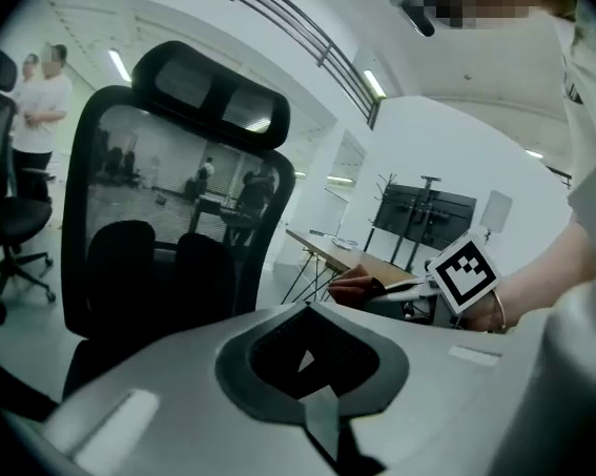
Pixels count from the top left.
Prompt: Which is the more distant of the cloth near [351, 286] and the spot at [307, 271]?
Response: spot at [307, 271]

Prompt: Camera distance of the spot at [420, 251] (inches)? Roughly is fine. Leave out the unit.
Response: 62

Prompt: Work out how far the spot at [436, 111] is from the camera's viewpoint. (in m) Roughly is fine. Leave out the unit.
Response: 1.58

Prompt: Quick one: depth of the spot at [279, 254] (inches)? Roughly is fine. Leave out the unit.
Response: 90

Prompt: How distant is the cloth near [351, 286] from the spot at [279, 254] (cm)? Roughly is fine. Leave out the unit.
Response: 208

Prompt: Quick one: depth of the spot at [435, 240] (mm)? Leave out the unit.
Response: 1406

